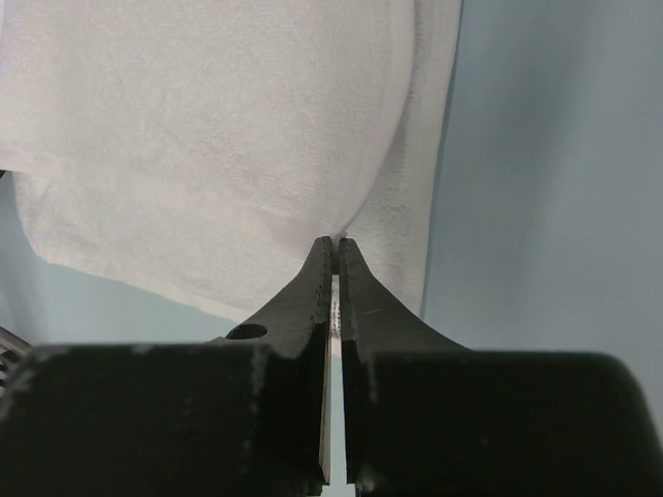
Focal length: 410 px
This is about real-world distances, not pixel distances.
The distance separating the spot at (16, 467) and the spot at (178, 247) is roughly 26.4 centimeters.
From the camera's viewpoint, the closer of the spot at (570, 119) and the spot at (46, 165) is the spot at (570, 119).
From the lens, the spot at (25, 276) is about 41.9 centimeters away.
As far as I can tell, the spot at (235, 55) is 21.4 centimeters from the camera.
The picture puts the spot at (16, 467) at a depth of 3.4 centimeters.
